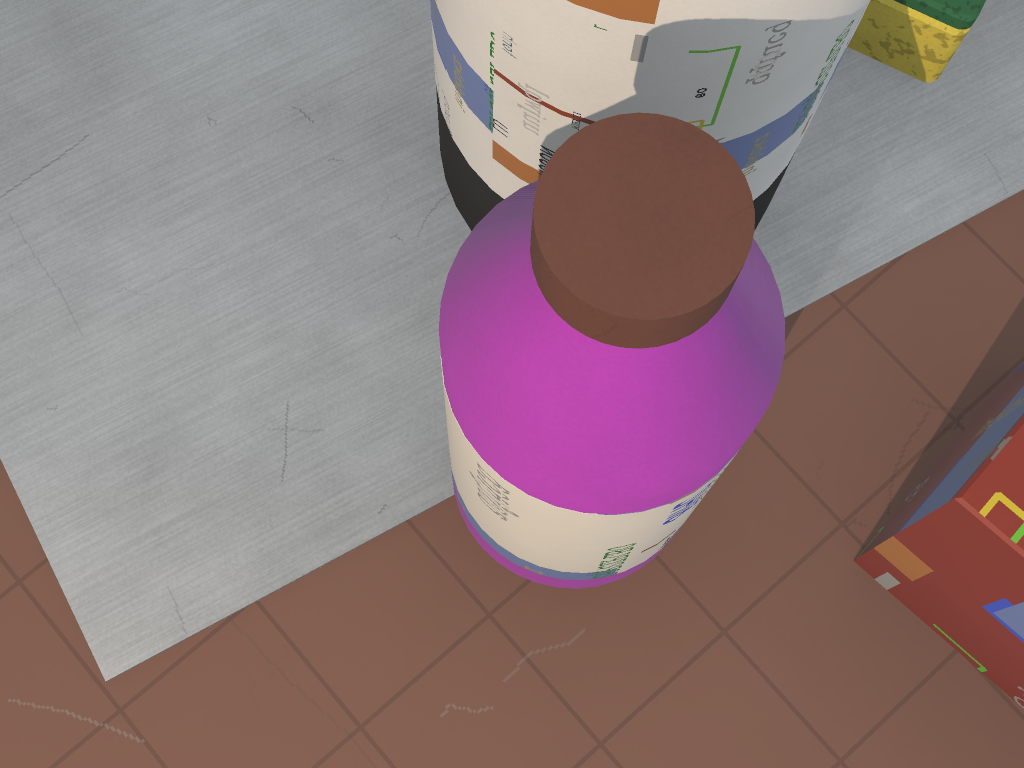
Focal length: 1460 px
Report the point-to-point distance between the bottle @ 606,350 and the point at 538,485.
Options: 3.8 cm | 7.6 cm
Answer: 3.8 cm
Roughly how much farther back than the point at 538,485 is the point at 337,445?
Options: 7.6 cm | 5.2 cm | 11.1 cm
Answer: 11.1 cm
For this image, is the bottle @ 606,350 less than 39 cm away from the camera?
Options: Yes | No
Answer: Yes
